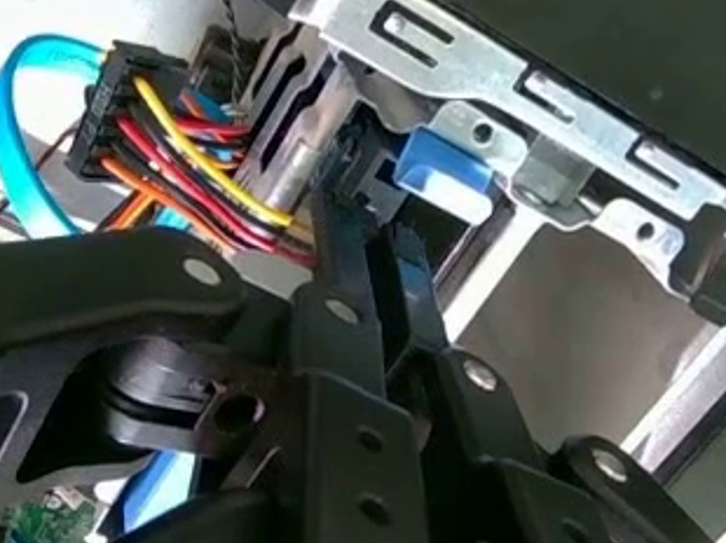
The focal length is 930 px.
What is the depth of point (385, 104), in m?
0.16
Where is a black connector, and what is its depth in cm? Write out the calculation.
Location: (113, 97)
Opposite edges: (82, 176), (158, 52)
Span in the image = √((158 - 82)² + (176 - 52)²) = 145 px
Actual span ≈ 2.5 cm
Distance = focal length × actual span / span in the image = 930 × 2.5 / 145 = 16.0 cm
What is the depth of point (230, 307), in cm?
11.0
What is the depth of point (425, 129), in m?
0.15
